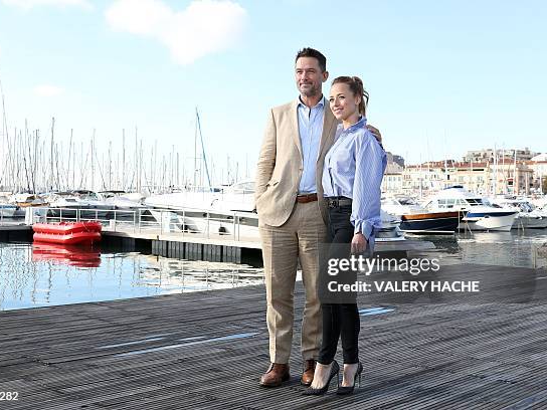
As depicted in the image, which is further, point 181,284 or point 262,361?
point 181,284

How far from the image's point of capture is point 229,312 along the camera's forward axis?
6.32 metres

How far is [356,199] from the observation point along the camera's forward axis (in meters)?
3.40

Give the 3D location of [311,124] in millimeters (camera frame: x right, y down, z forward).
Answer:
(194, -416, 3725)

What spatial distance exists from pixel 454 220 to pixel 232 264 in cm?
2328

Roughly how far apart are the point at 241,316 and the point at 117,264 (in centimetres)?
1508

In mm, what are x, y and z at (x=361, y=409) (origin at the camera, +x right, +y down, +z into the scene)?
(402, 936, 3320)

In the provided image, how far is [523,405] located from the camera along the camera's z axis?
11.2 ft

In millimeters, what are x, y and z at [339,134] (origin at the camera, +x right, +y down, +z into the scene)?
(331, -356, 3645)

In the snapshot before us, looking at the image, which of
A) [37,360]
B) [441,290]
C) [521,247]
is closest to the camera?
[37,360]

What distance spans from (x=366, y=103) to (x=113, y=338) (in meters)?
2.56

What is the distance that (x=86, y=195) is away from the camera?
163ft

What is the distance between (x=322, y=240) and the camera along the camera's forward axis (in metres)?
3.67

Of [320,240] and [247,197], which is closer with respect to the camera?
[320,240]

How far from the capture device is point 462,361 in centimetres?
439

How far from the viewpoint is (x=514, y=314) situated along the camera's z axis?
20.8ft

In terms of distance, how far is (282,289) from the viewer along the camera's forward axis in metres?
3.81

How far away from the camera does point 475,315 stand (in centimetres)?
624

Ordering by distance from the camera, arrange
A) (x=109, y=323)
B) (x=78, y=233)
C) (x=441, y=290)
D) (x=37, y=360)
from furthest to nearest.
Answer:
(x=78, y=233) > (x=441, y=290) > (x=109, y=323) > (x=37, y=360)

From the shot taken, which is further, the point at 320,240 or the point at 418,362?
the point at 418,362

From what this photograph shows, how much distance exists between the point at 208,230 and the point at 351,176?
21994 mm

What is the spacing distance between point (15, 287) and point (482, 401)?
12.8m

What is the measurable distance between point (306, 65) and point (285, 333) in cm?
139
